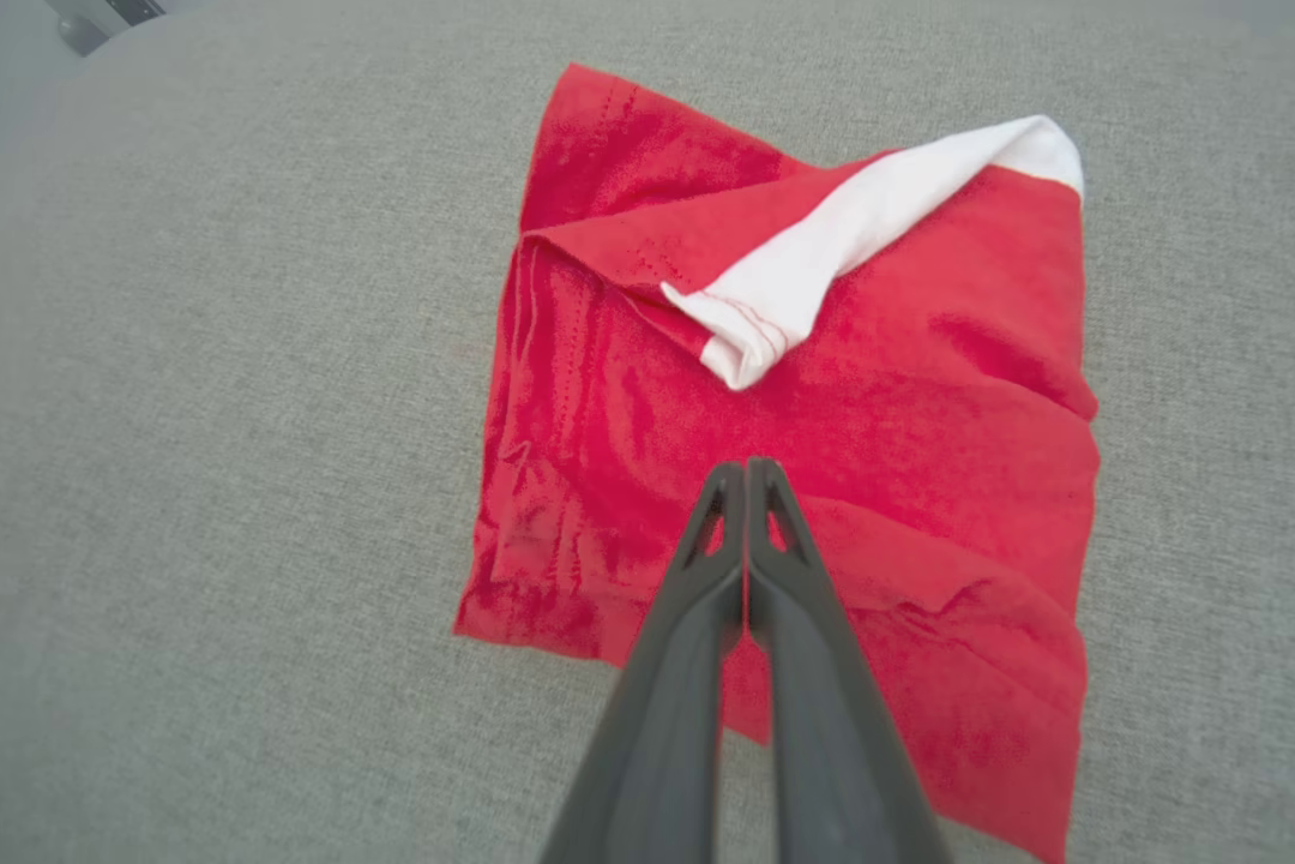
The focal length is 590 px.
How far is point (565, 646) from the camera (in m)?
0.15
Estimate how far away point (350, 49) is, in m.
0.31
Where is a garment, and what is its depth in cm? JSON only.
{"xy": [789, 310], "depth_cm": 13.4}
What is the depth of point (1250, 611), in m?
0.15
